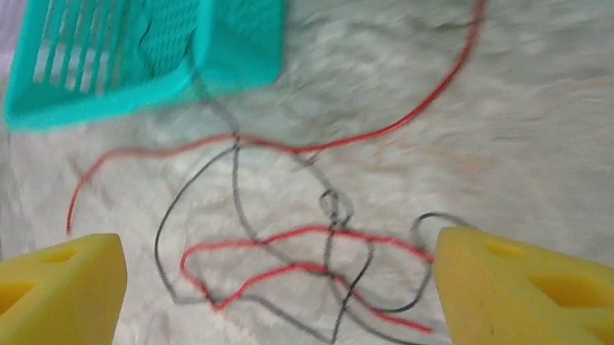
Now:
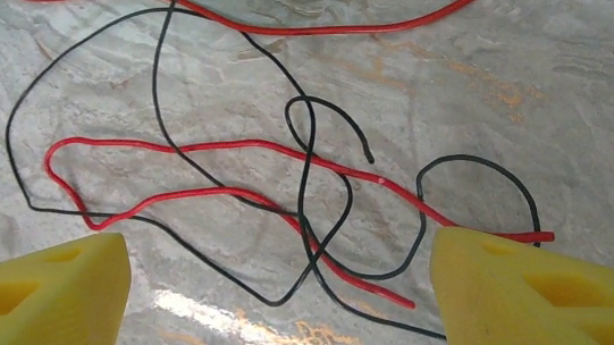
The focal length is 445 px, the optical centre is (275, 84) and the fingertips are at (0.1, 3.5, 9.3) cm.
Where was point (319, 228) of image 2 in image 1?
[362, 284]
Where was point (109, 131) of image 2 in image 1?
[219, 237]
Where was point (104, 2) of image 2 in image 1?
[204, 148]
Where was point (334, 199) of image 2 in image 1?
[367, 260]
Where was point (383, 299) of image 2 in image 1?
[412, 330]
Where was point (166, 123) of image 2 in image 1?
[253, 225]
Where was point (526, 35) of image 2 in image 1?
[468, 119]
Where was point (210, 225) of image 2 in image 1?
[292, 295]
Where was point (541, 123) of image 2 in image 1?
[491, 180]
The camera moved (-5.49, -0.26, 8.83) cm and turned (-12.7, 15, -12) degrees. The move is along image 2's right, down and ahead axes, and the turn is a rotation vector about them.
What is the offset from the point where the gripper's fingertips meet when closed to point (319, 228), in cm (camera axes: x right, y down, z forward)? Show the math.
Same point in image 1: (362, 284)
Lens distortion: small
With the camera's turn undone = (362, 284) rotated by (12.7, -15, 12) degrees = (213, 175)
Disparity in x = 213 − 319 = -106 px
Pixels from centre = 213 − 275 = -62 px
Depth = (focal length × move right − pixels from centre × move ahead) ÷ disparity = (445 × (-5.49) − (-62) × 8.83) ÷ (-106) = (-2443.05 − (-547.46)) ÷ (-106) = -1895.59 ÷ (-106) = 17.9 cm
Right of the camera = (x − centre x) × depth ÷ focal length = (319 − 275) × 17.9 ÷ 445 = 1.8 cm
Down from the camera = (y − centre y) × depth ÷ focal length = (228 − 84) × 17.9 ÷ 445 = 5.8 cm
Offset = (right, down, depth) − fingertips = (1.8, 5.8, 17.9) − (0.1, 3.5, 9.3) = (1.7, 2.3, 8.6) cm
Would the fingertips close on that exact spot? no
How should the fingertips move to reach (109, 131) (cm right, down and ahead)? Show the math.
Same point in image 1: (219, 237)
Lens distortion: small
With the camera's turn undone = (219, 237) rotated by (12.7, -15, 12) degrees = (78, 113)
Disparity in x = 78 − 109 = -31 px
Pixels from centre = 78 − 275 = -197 px
Depth = (focal length × move right − pixels from centre × move ahead) ÷ disparity = (445 × (-5.49) − (-197) × 8.83) ÷ (-31) = (-2443.05 − (-1739.51)) ÷ (-31) = -703.54 ÷ (-31) = 22.7 cm
Right of the camera = (x − centre x) × depth ÷ focal length = (109 − 275) × 22.7 ÷ 445 = -8.5 cm
Down from the camera = (y − centre y) × depth ÷ focal length = (131 − 84) × 22.7 ÷ 445 = 2.4 cm
Offset = (right, down, depth) − fingertips = (-8.5, 2.4, 22.7) − (0.1, 3.5, 9.3) = (-8.6, -1.1, 13.4) cm
Would the fingertips close on that exact spot? no
